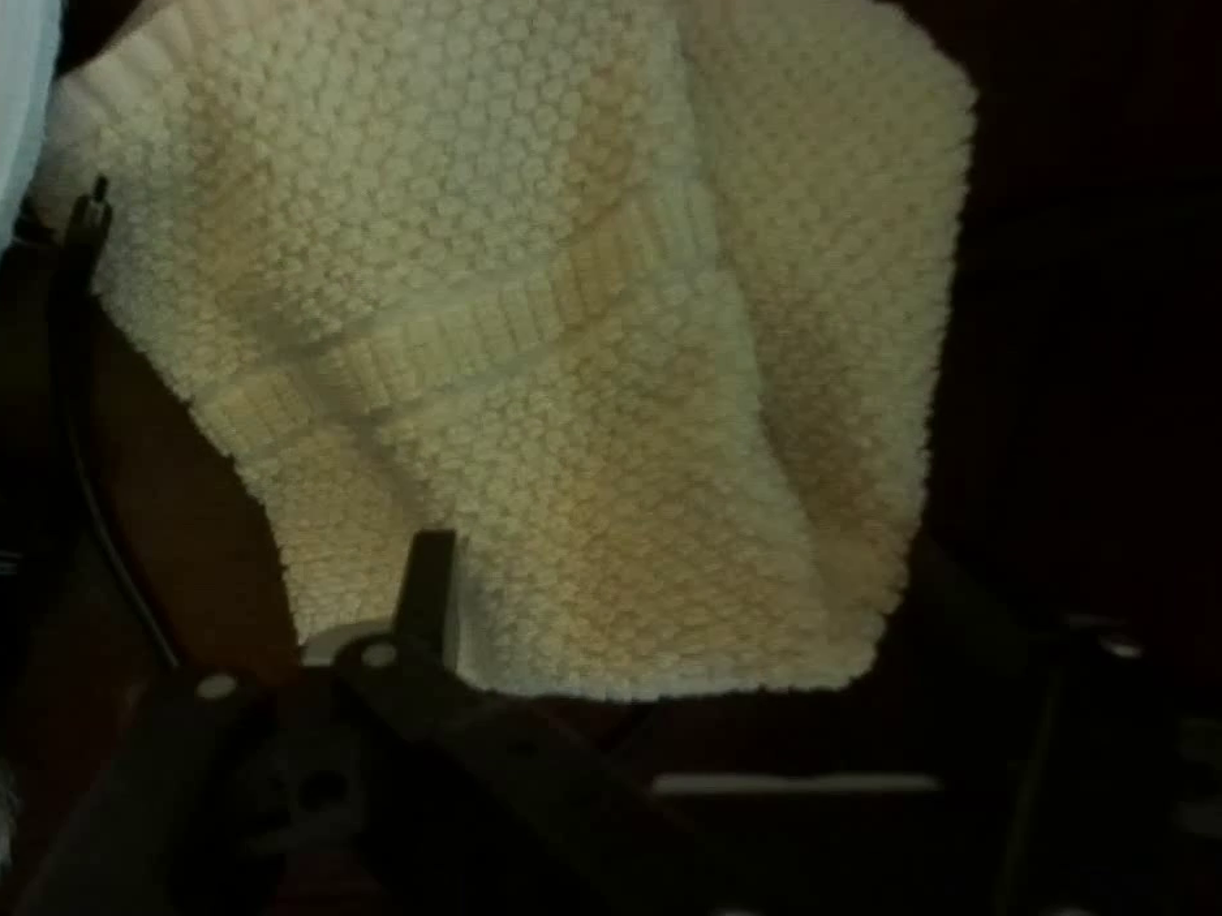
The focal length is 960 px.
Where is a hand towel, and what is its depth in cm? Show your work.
Location: (521, 356)
Opposite edges: (127, 340), (942, 340)
Apparent size = 942 - 127 = 815 px
Actual size: about 15.3 cm
Depth = focal length * actual size / apparent size = 960 * 15.3 / 815 = 18.0 cm
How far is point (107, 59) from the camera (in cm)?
16.1
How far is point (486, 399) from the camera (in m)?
0.171
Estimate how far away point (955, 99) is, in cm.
16.0
